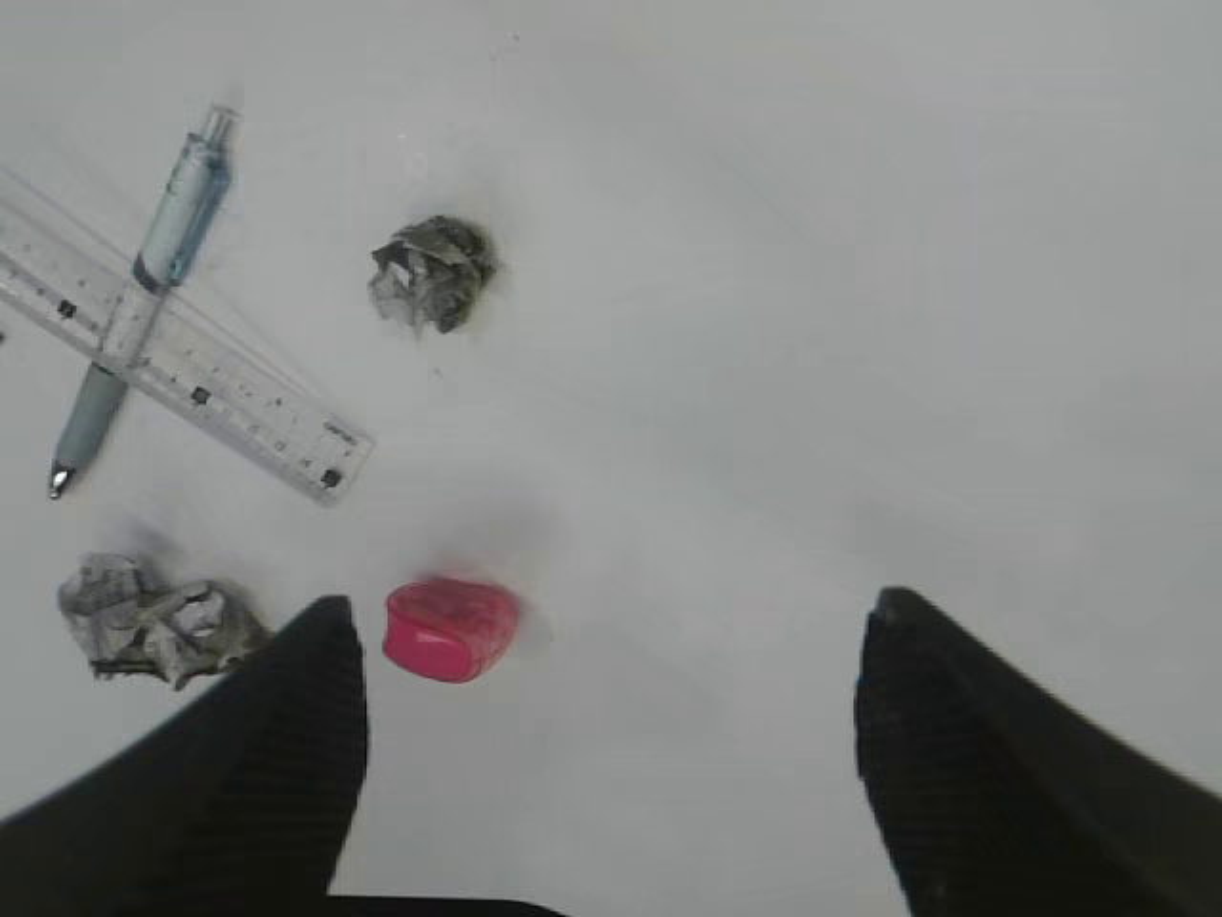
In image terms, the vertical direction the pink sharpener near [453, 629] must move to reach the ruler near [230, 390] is up.
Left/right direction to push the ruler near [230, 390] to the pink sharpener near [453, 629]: right.
